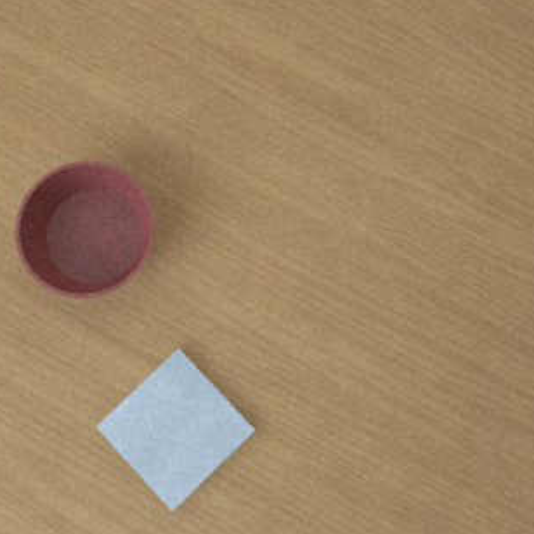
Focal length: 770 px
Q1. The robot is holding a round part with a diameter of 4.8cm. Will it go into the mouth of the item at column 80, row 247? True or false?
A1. True

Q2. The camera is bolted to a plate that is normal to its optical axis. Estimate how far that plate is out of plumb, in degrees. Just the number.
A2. 82

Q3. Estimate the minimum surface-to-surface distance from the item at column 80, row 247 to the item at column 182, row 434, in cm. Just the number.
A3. 6.2

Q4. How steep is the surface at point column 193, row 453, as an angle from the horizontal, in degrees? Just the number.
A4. 0

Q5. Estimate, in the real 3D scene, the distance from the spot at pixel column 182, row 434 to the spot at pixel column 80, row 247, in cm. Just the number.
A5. 15.7

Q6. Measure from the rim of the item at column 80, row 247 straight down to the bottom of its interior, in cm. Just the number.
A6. 3.0

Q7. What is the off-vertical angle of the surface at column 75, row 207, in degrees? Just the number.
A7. 89

